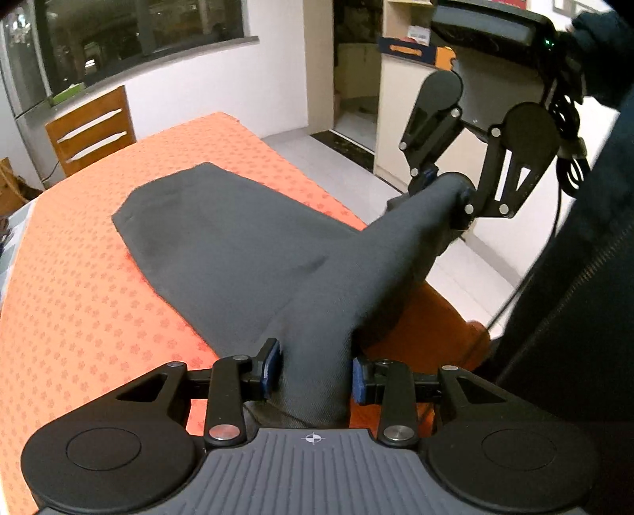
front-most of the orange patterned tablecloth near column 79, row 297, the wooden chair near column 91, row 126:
orange patterned tablecloth
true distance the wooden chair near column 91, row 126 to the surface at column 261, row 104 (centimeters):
131.6
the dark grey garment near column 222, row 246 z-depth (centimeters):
30.9
